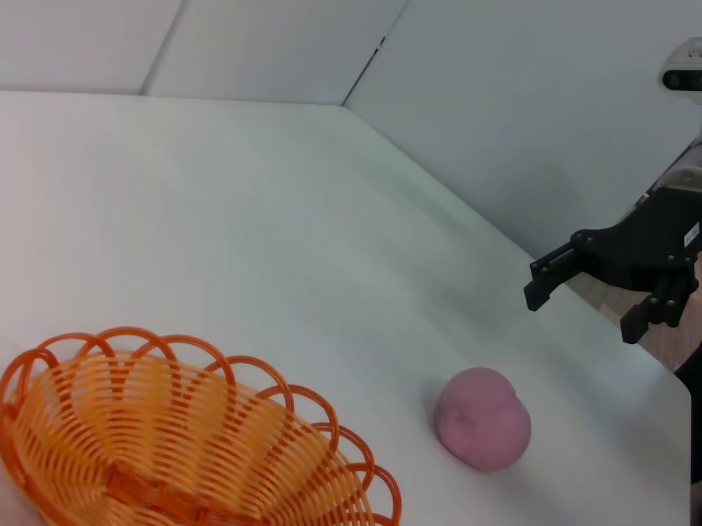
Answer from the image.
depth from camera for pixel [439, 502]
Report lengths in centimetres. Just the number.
37.8
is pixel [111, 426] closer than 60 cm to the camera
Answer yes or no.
Yes.
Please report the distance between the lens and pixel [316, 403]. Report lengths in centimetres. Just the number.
38.3
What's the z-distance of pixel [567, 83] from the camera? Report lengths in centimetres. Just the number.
78.0
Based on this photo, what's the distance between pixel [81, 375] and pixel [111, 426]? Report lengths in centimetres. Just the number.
2.5
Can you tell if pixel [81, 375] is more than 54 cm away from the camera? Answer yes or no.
No.
